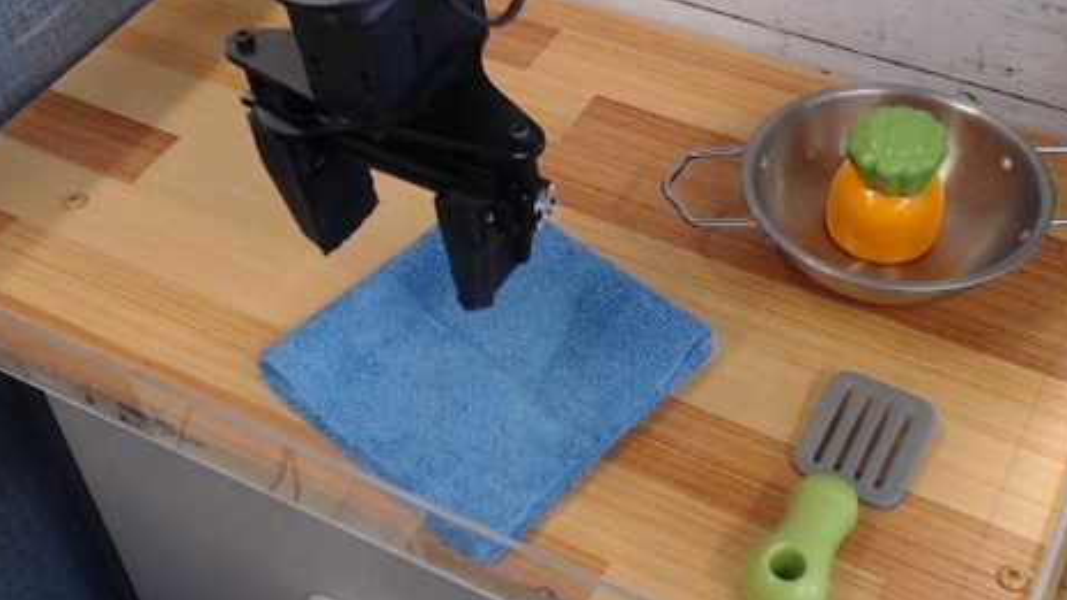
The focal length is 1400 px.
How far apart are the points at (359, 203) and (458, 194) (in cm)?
7.7
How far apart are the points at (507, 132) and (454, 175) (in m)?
0.025
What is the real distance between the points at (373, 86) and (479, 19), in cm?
4.2
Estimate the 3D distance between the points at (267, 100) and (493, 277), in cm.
8.2
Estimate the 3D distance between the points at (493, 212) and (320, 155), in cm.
6.6
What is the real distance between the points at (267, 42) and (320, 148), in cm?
3.4
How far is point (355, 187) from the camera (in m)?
0.423
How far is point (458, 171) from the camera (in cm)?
37.1
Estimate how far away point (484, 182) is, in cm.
36.1
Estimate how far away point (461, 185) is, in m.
0.362
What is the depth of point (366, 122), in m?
0.362
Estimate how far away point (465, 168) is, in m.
0.364
